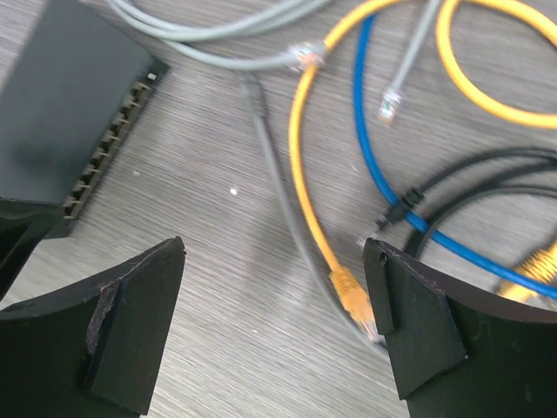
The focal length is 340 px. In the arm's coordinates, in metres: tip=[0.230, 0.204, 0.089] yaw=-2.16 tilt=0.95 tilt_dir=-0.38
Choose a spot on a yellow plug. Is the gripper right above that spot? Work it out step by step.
Yellow plug: at (354, 300)
Where the gripper would land: (306, 241)
Offset right in the picture: about 0.031 m
Offset up in the picture: about -0.031 m
Picture right, in the arm's axes = (cos(yaw), sin(yaw)) = (cos(-2.16), sin(-2.16)) = (-0.556, -0.831)
Picture up, in the arm's axes = (-sin(yaw), cos(yaw)) = (0.831, -0.556)
Move = offset right * picture right + offset up * picture up = 0.031 * (-0.556, -0.831) + (-0.031) * (0.831, -0.556) = (-0.043, -0.009) m
Goal = tip + move = (0.230, 0.204) + (-0.043, -0.009) = (0.187, 0.195) m
Length of the move = sqrt((-0.043)^2 + (-0.009)^2) = 0.044 m
Lined up (within 0.02 m)? 0.044 >= 0.02, so no
